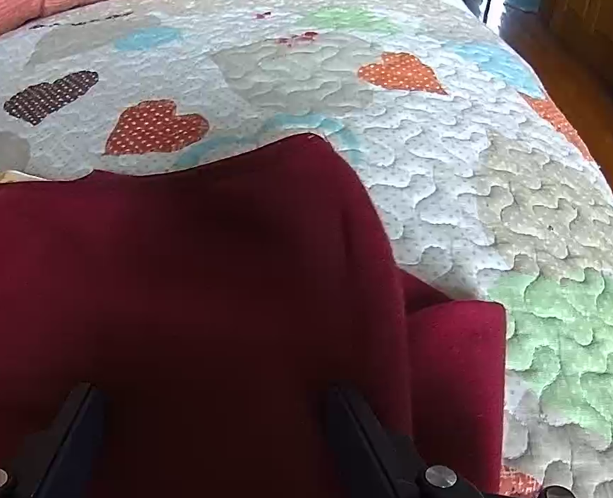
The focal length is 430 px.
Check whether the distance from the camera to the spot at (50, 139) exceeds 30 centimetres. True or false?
False
